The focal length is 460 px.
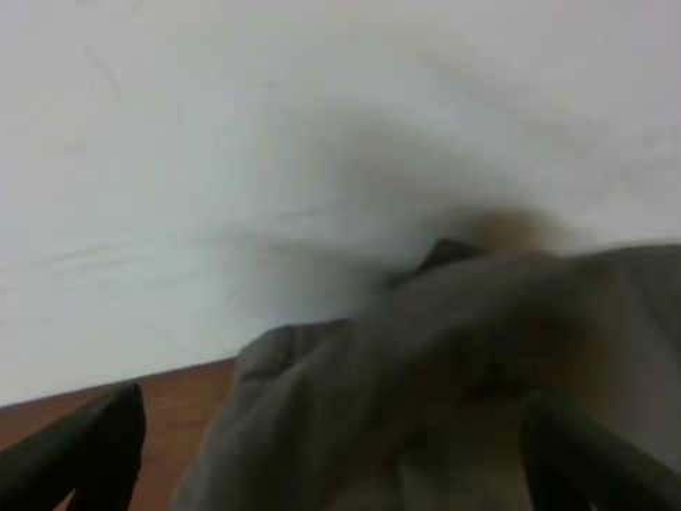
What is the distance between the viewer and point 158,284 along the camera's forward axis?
28.5 cm

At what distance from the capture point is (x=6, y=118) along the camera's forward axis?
0.618 ft

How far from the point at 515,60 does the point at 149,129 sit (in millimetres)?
175

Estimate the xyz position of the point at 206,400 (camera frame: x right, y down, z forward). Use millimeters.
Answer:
(-107, 116, 365)

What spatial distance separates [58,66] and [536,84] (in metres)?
0.219

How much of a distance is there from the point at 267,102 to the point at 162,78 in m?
0.046

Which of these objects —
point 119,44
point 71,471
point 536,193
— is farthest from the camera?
point 536,193

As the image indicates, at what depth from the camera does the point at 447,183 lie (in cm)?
27.4

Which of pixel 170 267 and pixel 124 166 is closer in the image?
pixel 124 166

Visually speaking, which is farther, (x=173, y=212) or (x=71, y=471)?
(x=173, y=212)

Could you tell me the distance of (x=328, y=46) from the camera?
0.196 meters

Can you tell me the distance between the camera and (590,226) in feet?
1.124

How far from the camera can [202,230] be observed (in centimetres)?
26.0

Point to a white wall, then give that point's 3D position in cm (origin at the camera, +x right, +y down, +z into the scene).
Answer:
(237, 142), at (-5.0, -5.4, 22.1)

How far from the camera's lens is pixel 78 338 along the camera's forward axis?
308 mm

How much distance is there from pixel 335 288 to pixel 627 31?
22.3 cm

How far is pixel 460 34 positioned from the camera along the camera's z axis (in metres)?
0.205

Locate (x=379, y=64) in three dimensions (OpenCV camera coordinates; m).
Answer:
(0.018, -0.086, 0.208)
